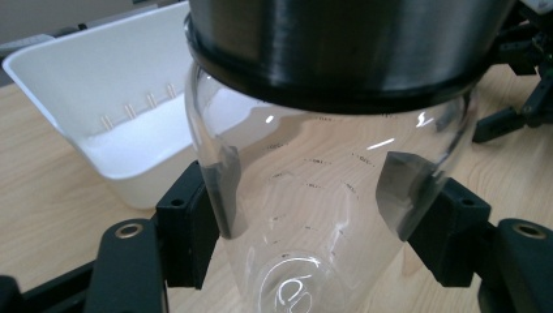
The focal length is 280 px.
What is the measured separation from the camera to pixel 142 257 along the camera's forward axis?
2.24 inches

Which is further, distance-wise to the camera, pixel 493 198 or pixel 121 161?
pixel 121 161

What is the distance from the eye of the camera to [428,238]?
0.271ft

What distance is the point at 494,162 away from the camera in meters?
0.259

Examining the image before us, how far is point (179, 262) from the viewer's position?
0.074 meters

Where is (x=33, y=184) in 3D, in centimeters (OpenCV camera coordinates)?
(-21.1, 2.4, 24.3)

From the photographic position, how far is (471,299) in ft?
0.582

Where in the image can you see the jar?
[326,248]

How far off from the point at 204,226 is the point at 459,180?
0.796 ft

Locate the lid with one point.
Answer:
(346, 44)

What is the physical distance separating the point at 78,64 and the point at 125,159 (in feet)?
0.299

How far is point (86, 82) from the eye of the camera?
25.5 cm

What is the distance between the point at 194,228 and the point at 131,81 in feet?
0.864

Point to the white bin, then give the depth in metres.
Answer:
[98,78], 0.261 metres

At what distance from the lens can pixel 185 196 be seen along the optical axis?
76mm

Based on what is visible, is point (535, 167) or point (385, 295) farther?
point (535, 167)

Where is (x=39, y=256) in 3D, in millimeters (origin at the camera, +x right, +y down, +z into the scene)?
(-167, 70, 198)

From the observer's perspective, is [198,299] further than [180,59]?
No

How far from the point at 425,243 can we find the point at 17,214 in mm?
286

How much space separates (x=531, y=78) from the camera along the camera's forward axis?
0.356m
